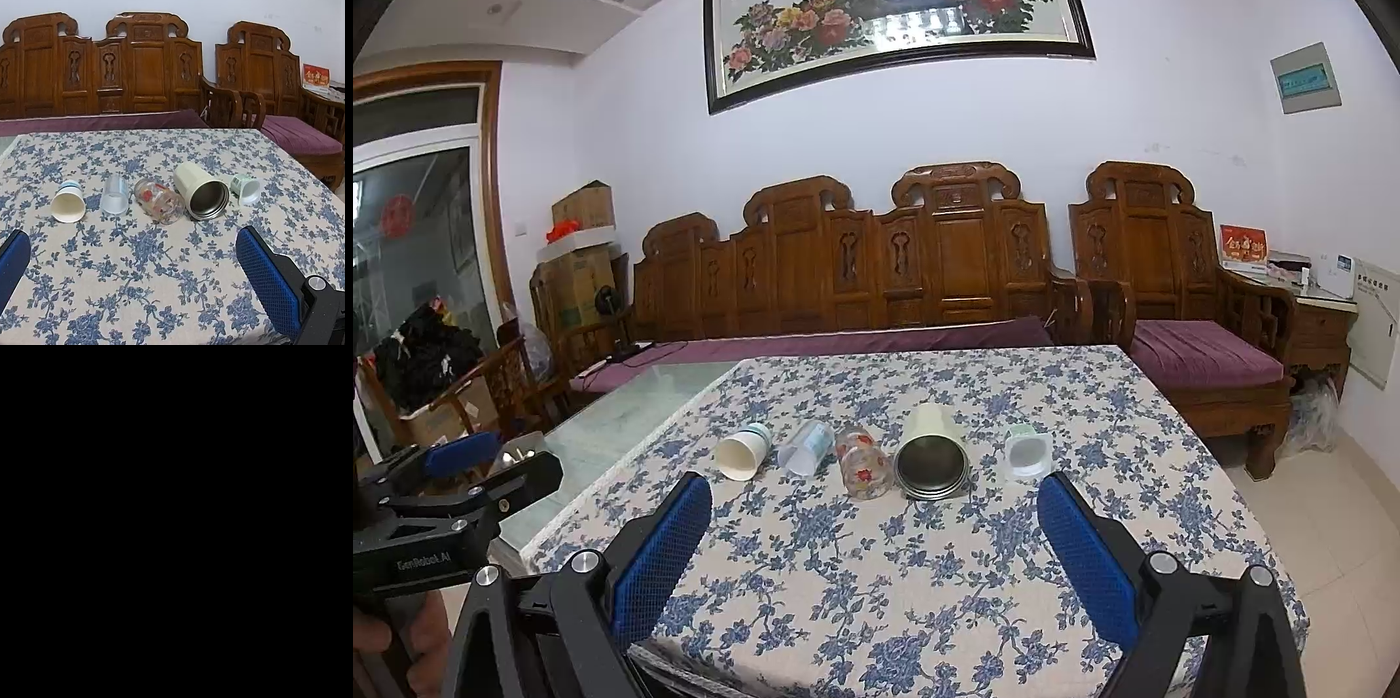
Q1. What depth does the camera see pixel x=32, y=45 at, in feet? No need to be exact.
A1. Approximately 4 ft.

Q2. what depth is pixel x=70, y=56 at
In feet, please. No need to be exact.
A2. Its depth is about 5 ft.

Q3. Distance of pixel x=131, y=27 from the lens, in feet? No need to be exact.
A3. I'd estimate 5 ft.

Q4. From where the camera is, is the floral tablecloth seen at x=135, y=283 the more distant one compared to pixel x=276, y=233? Return a boolean.
A4. false

